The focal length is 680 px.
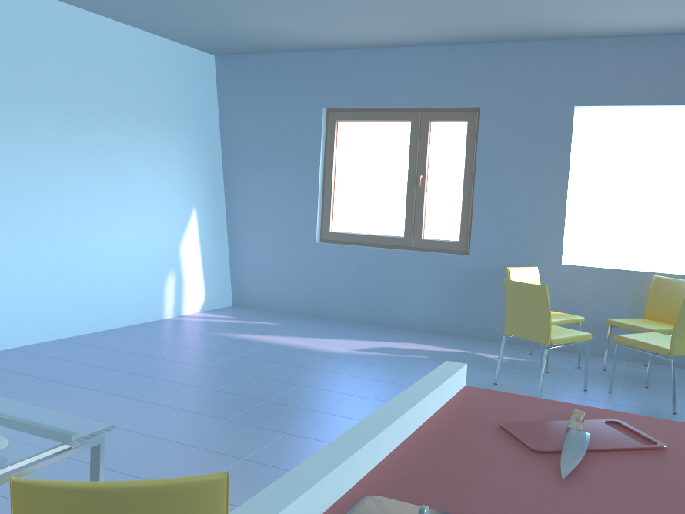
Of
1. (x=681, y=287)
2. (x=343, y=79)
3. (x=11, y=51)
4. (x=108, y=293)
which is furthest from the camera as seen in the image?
(x=343, y=79)

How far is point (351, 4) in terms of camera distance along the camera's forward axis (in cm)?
474

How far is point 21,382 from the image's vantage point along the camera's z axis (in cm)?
392

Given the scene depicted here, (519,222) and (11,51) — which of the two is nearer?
(11,51)

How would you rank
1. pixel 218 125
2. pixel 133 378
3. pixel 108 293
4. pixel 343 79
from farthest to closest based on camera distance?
pixel 218 125 > pixel 343 79 > pixel 108 293 > pixel 133 378

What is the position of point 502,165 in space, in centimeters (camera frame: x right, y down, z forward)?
(133, -77, 570)

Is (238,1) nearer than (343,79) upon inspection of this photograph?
Yes

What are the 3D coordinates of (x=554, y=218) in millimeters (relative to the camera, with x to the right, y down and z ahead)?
(1719, -309, 5552)

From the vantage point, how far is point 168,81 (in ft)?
20.2

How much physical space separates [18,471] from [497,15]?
14.4 ft

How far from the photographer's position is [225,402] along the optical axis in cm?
378

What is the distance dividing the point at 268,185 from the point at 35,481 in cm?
568

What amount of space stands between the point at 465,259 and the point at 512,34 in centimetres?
187

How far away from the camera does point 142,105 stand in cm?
582

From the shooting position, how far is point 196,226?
643 cm

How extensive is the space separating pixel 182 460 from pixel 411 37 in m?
4.00

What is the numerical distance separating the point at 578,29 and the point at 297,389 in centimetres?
338

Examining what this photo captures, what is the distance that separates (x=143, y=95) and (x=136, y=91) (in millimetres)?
86

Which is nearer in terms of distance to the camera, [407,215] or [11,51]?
[11,51]

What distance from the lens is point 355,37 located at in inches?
225

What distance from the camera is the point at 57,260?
4964 mm

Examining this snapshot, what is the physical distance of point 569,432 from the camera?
1258 millimetres

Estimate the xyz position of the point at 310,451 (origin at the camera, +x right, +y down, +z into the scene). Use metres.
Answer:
(-0.15, 0.89, 3.12)
